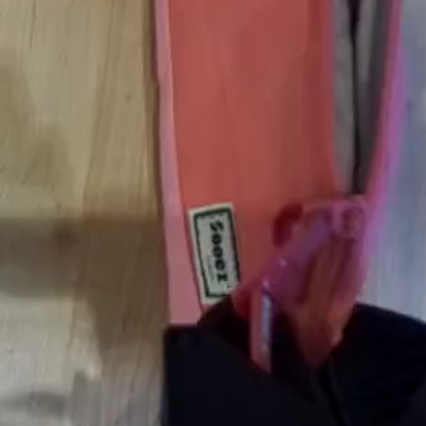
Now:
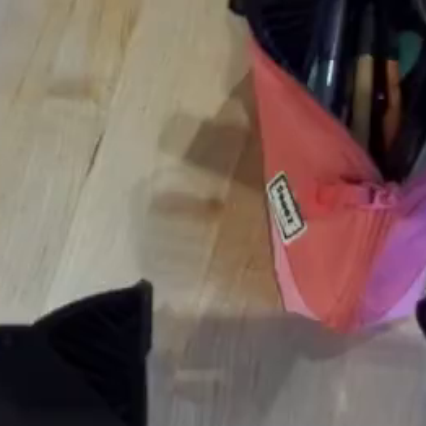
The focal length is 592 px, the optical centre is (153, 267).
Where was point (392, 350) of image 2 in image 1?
hidden
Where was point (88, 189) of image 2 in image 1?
out of view
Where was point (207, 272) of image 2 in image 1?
[70, 336]
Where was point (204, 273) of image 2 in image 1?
[67, 339]
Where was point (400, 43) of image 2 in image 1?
moved
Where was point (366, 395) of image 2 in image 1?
out of view
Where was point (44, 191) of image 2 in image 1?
out of view
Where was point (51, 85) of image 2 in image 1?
out of view
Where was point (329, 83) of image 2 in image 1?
moved
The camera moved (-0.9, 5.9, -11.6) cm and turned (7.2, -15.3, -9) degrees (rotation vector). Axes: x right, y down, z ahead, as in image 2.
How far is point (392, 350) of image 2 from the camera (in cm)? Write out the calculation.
Same point in image 1: hidden, so can't triangulate
Depth by eye ≈ 34.4 cm
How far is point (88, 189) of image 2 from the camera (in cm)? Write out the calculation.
Same point in image 1: out of view, so can't triangulate
Depth by eye ≈ 38.4 cm
